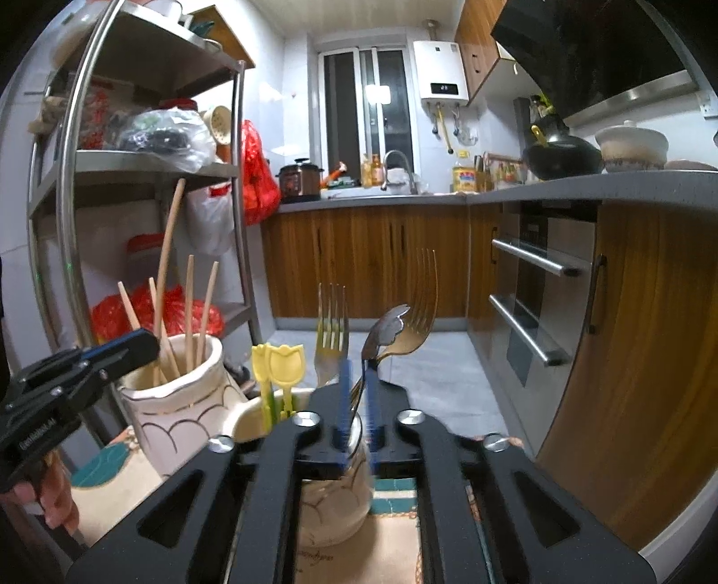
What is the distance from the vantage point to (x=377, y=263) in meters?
1.53

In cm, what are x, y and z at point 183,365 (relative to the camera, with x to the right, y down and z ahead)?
(-13.4, 5.3, 17.6)

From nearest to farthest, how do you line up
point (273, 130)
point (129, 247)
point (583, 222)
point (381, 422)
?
point (381, 422), point (583, 222), point (129, 247), point (273, 130)

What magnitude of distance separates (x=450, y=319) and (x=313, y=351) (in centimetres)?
81.4

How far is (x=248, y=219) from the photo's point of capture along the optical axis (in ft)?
4.25

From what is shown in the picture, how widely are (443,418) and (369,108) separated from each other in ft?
7.23

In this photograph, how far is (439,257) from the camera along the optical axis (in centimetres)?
147.3

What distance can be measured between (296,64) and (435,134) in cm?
124.5

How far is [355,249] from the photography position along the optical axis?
152.9 centimetres

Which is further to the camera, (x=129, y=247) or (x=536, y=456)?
(x=129, y=247)

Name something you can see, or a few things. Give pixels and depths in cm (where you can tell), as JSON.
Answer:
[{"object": "printed mat", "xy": [395, 557]}, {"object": "gold fork", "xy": [424, 292]}, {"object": "silver fork", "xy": [330, 333], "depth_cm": 18.1}]

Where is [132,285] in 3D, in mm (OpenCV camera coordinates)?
(-700, -37, 641)

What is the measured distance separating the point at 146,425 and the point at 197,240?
99.3 centimetres

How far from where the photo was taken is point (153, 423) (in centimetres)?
11.4

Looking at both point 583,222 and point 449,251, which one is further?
point 449,251

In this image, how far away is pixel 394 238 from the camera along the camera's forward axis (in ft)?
4.86

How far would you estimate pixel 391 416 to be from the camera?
83 mm

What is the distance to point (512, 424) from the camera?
758mm
